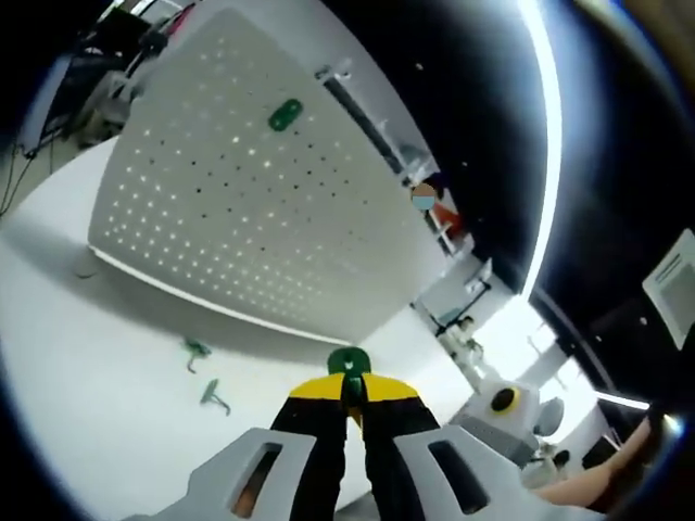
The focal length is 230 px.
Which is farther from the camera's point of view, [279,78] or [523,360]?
[523,360]

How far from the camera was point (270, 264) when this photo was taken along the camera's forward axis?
351 millimetres

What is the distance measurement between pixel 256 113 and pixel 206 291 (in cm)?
27.9

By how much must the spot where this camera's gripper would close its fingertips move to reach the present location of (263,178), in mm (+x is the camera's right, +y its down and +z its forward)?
(-107, -160, 136)

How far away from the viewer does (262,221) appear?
0.980 feet

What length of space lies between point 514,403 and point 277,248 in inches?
13.66

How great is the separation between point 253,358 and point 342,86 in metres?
2.265

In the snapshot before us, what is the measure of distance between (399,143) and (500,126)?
4.998 feet

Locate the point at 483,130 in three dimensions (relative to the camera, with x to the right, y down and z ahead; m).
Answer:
(1.611, -1.639, 2.106)

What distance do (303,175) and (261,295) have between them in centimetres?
22.2

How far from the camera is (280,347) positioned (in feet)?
1.394

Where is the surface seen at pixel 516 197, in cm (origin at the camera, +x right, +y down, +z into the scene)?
(243.7, -101.6, 265.4)

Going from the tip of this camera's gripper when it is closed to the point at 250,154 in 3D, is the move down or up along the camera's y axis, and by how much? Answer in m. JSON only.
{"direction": "up", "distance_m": 0.182}

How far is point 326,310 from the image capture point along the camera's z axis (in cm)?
49.2

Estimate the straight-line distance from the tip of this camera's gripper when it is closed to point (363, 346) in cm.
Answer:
63.0

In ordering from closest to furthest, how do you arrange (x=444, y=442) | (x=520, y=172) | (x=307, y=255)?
(x=444, y=442), (x=307, y=255), (x=520, y=172)

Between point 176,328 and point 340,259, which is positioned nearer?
point 176,328

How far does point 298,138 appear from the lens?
0.244 metres

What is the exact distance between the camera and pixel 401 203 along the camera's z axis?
0.382 meters

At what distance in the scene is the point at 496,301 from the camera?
4.669m

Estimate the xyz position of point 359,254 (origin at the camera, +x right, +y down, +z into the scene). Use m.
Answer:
(0.017, -0.021, 0.422)

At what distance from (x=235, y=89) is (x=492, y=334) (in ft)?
18.601

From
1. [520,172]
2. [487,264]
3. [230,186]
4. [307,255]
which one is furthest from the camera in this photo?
[520,172]

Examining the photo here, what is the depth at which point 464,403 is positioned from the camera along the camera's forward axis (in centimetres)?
107.3

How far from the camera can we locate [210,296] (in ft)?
1.102

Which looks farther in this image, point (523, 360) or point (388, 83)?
point (523, 360)

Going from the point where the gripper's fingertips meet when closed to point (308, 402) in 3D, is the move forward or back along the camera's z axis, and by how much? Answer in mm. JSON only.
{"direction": "back", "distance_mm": 46}
